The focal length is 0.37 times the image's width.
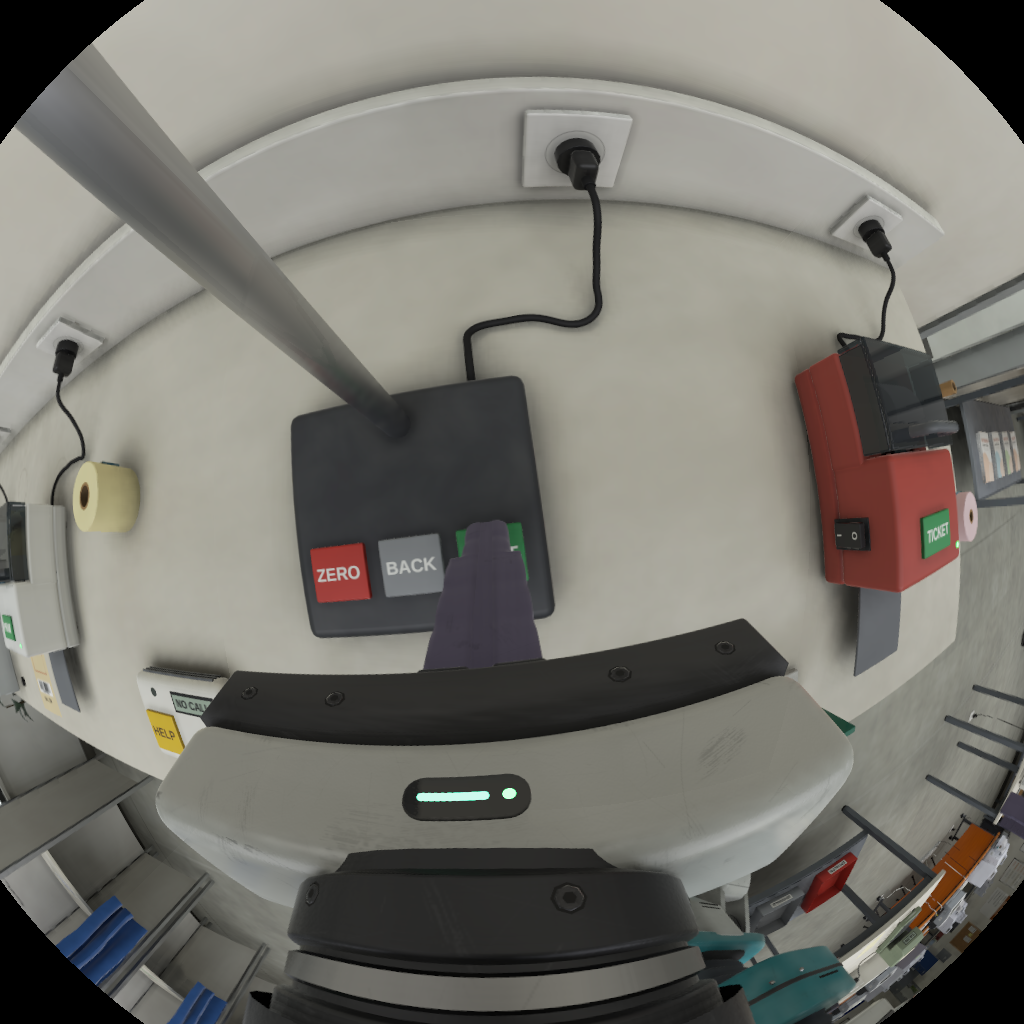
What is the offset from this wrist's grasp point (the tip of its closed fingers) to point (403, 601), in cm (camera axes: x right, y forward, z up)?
(-5.6, 2.0, -4.0)

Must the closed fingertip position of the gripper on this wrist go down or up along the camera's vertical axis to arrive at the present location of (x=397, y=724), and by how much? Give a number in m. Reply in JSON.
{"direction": "down", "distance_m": 0.023}

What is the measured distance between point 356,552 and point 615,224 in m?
0.36

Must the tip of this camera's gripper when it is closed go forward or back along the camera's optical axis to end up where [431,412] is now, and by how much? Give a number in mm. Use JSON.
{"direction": "forward", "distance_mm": 26}

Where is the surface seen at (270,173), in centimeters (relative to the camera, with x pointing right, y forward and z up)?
(-19.3, 17.1, 27.0)

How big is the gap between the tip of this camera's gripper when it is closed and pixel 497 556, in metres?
0.05

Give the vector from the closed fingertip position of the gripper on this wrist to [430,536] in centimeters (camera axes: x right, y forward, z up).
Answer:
(-3.7, 1.8, 0.2)

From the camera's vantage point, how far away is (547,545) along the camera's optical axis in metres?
0.24

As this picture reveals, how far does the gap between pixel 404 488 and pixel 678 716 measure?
0.679ft

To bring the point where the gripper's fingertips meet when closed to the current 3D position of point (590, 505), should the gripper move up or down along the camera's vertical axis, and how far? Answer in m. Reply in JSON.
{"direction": "up", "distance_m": 0.021}

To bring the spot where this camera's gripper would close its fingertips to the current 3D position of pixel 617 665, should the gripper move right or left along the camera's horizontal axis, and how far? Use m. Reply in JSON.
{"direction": "right", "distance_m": 0.034}

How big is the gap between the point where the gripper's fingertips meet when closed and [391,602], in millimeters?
78

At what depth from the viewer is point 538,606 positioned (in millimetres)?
228

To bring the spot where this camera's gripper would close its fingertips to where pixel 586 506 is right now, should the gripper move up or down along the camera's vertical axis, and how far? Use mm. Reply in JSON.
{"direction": "up", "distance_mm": 20}

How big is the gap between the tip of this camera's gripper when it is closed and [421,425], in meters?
0.09

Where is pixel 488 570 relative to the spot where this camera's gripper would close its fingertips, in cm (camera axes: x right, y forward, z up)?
(0.3, -6.1, -0.6)

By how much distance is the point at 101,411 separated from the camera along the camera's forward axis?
10.45 inches

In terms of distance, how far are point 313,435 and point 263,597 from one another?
14.1cm

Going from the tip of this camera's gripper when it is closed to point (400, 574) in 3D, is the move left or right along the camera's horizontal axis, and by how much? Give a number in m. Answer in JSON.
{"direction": "left", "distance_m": 0.056}

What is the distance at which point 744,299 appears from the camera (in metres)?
0.27
